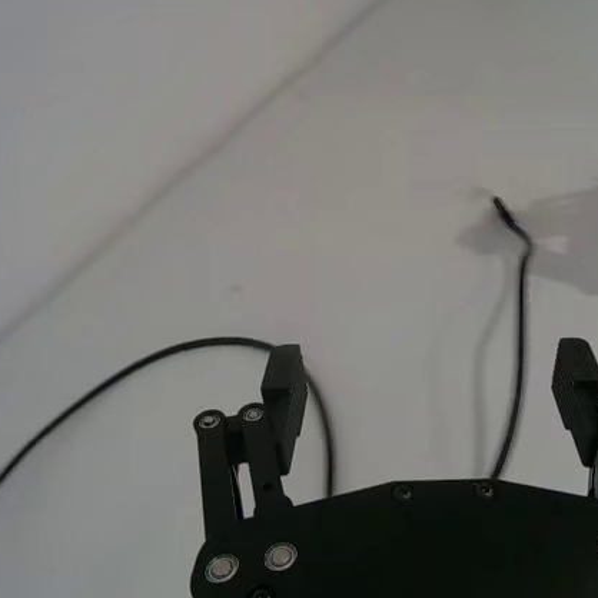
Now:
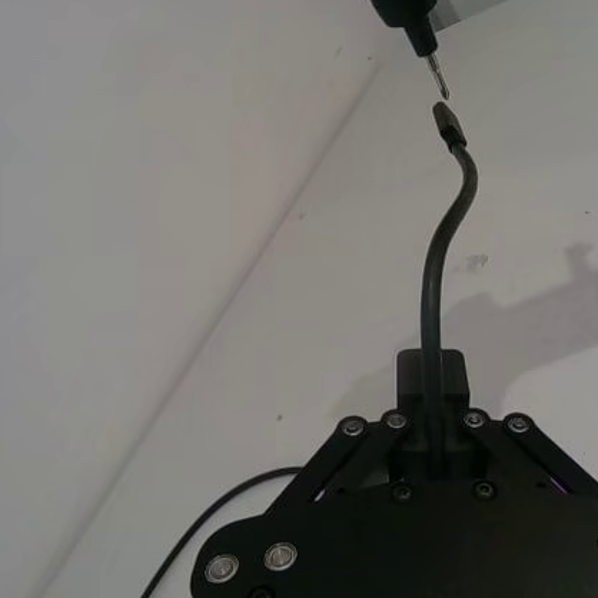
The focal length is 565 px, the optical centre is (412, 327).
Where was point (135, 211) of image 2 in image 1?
[182, 44]
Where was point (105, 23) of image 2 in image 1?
out of view
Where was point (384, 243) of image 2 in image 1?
[425, 163]
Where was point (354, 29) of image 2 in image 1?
out of view
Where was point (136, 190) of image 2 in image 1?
[189, 23]
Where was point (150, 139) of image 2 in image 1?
out of view
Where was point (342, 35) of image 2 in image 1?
out of view
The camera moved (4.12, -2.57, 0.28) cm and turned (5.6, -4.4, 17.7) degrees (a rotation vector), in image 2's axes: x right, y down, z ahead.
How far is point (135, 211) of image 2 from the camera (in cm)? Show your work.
Same point in image 1: (182, 44)
Lens distortion: small
Corrected for the turn = (182, 44) rotated by (-5.6, 4.4, -17.7) degrees = (177, 187)
Disparity in x = 177 - 135 = 42 px
Pixels from centre = 177 - 412 = -235 px
Depth = (focal length * move right - pixels from centre * move ahead) / disparity = (565 * 4.12 - (-235) * 0.28) / 42 = (2327.8 - (-65.8)) / 42 = 2393.6 / 42 = 57.0 cm
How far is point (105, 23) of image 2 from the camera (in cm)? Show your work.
Same point in image 1: out of view, so can't triangulate
Depth ≈ 57.2 cm
